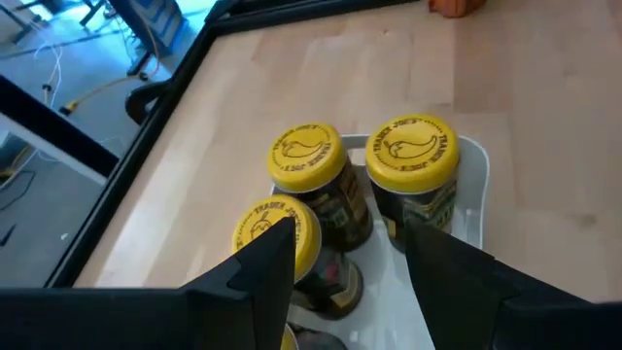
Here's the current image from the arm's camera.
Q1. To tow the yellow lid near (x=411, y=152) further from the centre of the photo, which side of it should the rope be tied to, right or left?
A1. right

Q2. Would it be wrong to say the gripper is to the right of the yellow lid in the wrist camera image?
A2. yes

